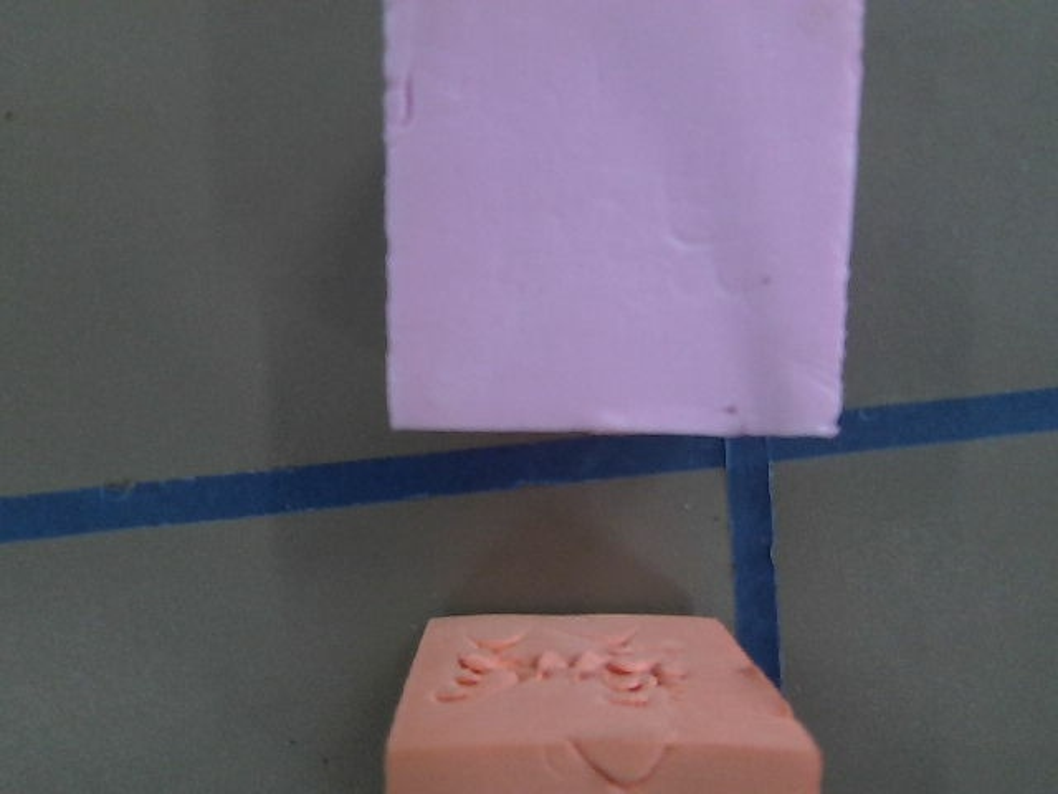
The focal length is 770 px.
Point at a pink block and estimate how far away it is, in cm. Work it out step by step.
Position in the image: (619, 182)
Edges: (387, 217), (850, 217)
Size in pixels = 850 - 387 = 463 px
Physical size: about 6.1 cm
Depth = focal length * physical size / size in pixels = 770 * 6.1 / 463 = 10.1 cm
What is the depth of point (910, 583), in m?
0.17
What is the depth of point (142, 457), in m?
0.16
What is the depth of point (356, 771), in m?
0.17
